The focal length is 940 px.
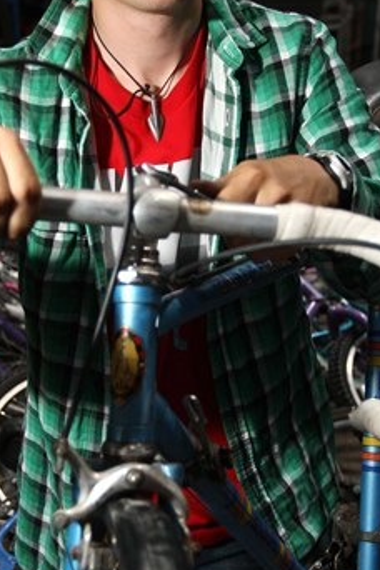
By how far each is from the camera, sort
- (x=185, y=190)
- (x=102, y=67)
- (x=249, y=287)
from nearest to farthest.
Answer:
(x=185, y=190) < (x=249, y=287) < (x=102, y=67)

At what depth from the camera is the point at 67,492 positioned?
1.36 m

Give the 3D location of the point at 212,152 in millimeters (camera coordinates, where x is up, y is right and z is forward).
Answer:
(188, 31, 1347)

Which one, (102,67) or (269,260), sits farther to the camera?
(102,67)

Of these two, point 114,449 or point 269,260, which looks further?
point 269,260

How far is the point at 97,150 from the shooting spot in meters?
1.33

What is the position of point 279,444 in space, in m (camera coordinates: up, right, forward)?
(-0.25, 0.14, 1.46)

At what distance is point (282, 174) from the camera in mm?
980

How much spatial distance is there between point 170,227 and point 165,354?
533mm

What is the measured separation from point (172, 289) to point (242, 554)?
0.58m

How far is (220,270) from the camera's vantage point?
119 cm

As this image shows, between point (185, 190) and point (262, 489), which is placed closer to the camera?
point (185, 190)

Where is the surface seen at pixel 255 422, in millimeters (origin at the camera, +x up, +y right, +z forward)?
(-206, 98, 1413)

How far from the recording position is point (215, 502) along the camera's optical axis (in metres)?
1.19

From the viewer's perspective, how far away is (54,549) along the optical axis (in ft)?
4.59

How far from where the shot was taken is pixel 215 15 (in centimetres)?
139

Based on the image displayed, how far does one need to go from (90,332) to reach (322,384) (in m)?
0.46

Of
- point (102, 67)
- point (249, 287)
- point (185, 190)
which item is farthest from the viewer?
point (102, 67)

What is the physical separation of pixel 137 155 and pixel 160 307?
1.48ft

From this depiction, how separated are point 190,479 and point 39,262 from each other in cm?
39

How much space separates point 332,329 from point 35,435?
2399mm

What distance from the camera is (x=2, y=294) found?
368 centimetres

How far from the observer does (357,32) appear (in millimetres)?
9441
